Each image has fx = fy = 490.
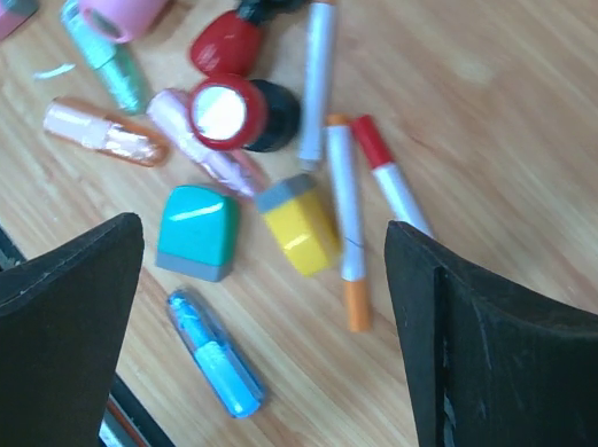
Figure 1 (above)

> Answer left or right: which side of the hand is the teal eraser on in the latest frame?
left
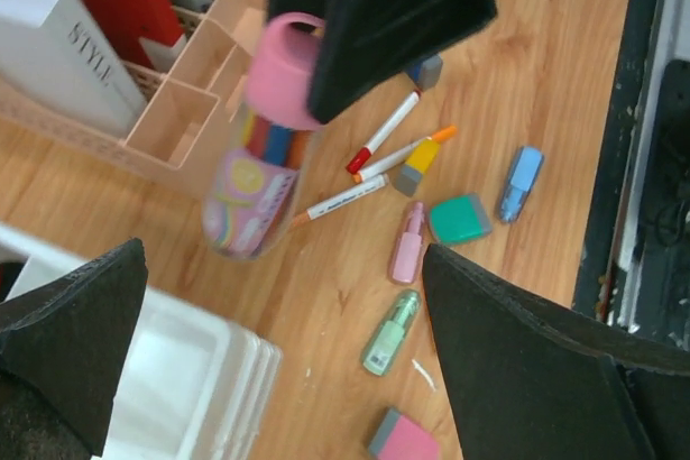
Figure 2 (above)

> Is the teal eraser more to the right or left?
right
